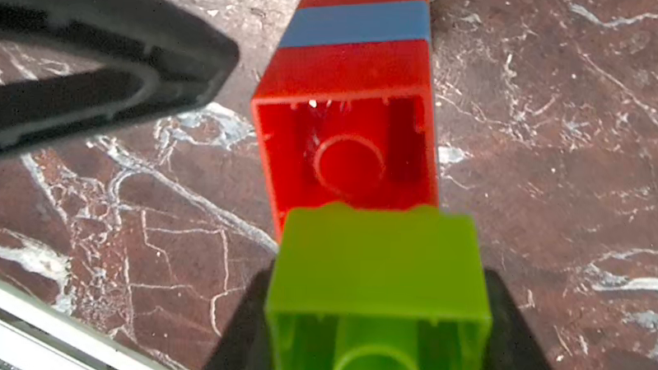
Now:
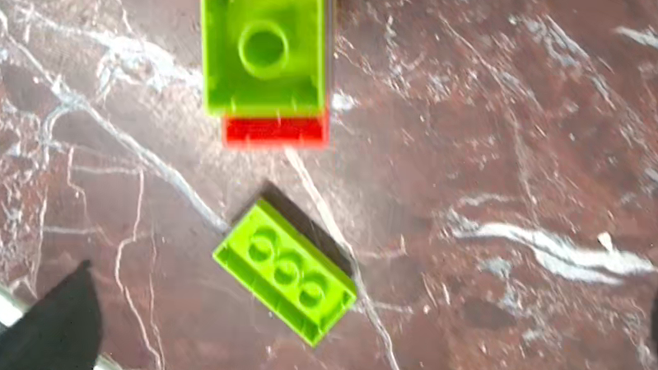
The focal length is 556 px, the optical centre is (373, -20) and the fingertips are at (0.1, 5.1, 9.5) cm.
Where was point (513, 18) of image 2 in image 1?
out of view
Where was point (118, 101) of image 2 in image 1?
[184, 163]
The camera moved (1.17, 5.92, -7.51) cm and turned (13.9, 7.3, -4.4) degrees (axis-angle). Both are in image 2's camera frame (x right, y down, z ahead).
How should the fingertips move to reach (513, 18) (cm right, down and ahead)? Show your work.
Same point in image 1: out of view, so can't triangulate
Depth by eye: about 26.9 cm
Right of the camera = (x - centre x) * depth / focal length = (513 - 373) * 26.9 / 556 = 6.8 cm
Down from the camera = (y - centre y) * depth / focal length = (18 - (-20)) * 26.9 / 556 = 1.8 cm
Offset = (right, down, depth) - fingertips = (6.8, 1.8, 26.9) - (0.1, 5.1, 9.5) = (6.7, -3.3, 17.4) cm
Is that point where the fingertips would close? no
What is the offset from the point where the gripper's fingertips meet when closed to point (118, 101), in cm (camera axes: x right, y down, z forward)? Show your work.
Same point in image 1: (184, 163)
Lens distortion: small
Corrected for the turn = (184, 163) rotated by (-13.9, -7.3, 4.4) degrees = (49, 324)
Parallax in y = 324 - 101 = 223 px
Pixels from centre = 324 - (-20) = 344 px
Depth = (focal length * move down - pixels from centre * move ahead) / parallax = (556 * 5.92 - 344 * (-7.51)) / 223 = (3291.52 - (-2583.44)) / 223 = 5874.96 / 223 = 26.3 cm
Right of the camera: about -12.1 cm
Down from the camera: about 5.3 cm
Offset = (right, down, depth) - fingertips = (-12.1, 5.3, 26.3) - (0.1, 5.1, 9.5) = (-12.2, 0.2, 16.8) cm
Is that point where the fingertips would close? no
